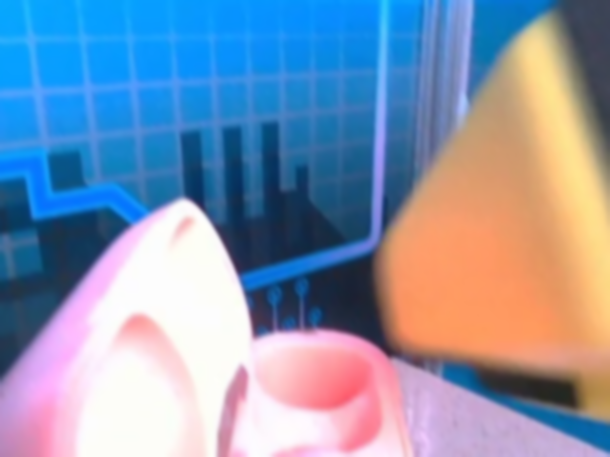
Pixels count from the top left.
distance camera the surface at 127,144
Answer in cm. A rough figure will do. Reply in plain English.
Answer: About 53 centimetres.
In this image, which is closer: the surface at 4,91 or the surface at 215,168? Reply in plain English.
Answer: The surface at 4,91, by the look of it.
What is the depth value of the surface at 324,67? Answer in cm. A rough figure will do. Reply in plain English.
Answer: That's 65 centimetres.
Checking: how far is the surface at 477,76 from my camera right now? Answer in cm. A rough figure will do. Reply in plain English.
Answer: Approximately 73 centimetres.
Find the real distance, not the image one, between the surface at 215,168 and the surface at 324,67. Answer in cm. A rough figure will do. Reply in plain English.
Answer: The distance is about 15 centimetres.
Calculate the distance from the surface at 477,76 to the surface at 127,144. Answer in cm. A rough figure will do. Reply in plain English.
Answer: My estimate is 39 centimetres.
